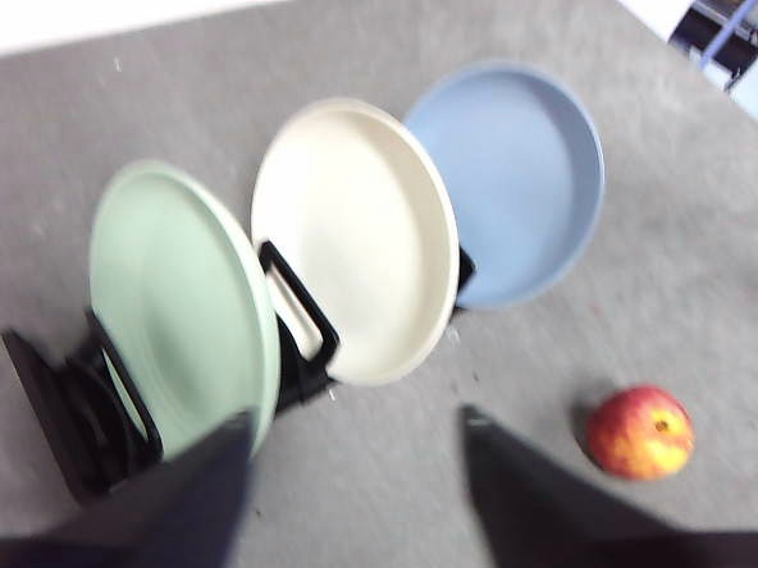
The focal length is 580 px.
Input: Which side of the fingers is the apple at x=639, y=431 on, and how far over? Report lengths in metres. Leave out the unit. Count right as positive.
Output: 0.22
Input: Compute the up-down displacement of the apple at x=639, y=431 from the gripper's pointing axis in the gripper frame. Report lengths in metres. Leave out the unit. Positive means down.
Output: 0.17
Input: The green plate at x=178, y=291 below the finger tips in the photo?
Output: no
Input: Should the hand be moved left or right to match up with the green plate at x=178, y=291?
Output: left
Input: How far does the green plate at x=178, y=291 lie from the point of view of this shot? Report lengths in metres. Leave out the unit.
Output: 0.40
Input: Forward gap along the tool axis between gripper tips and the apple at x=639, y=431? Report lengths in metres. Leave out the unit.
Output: 0.27
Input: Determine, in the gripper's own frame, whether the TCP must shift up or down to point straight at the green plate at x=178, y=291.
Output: down
